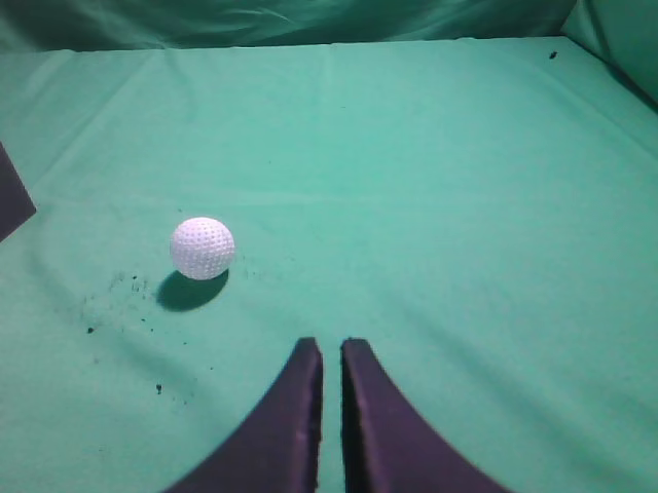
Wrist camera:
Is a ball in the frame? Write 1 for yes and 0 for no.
1
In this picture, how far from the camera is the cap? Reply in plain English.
I don't see any cap in this image.
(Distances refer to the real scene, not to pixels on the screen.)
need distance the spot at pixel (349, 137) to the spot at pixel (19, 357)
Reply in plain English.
From the spot at pixel (349, 137) to the spot at pixel (19, 357) it is 12.0 inches.
